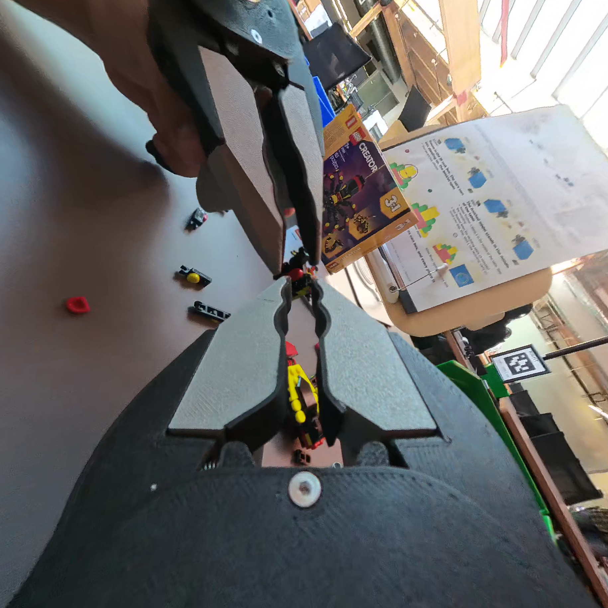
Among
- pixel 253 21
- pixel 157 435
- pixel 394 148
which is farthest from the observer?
pixel 394 148

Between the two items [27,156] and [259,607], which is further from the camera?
[27,156]

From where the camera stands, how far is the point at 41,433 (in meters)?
0.10

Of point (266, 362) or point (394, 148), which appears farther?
point (394, 148)

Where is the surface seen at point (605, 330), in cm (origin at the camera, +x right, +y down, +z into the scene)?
(541.6, 47.1, 482.6)

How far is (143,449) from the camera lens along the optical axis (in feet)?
0.20

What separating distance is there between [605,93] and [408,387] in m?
7.65

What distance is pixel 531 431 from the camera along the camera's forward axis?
2.38m

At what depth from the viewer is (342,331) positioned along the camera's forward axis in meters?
0.10

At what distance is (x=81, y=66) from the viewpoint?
19.6cm

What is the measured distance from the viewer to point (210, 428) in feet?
0.21

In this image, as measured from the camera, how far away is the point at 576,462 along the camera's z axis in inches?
76.24

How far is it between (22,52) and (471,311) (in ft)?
1.60

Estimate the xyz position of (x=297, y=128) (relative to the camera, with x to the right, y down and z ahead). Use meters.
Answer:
(-0.004, -0.099, 0.151)

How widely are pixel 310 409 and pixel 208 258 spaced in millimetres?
141

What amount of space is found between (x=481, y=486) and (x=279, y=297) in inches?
3.38

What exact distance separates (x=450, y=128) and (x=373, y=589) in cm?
59.7

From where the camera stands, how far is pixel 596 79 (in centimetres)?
447.3

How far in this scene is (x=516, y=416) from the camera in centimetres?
158.7

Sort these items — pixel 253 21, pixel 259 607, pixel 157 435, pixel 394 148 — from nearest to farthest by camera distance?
pixel 259 607
pixel 157 435
pixel 253 21
pixel 394 148

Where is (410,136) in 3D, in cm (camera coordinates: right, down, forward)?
(18.8, -29.5, 47.3)

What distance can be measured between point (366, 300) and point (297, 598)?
1.550 feet
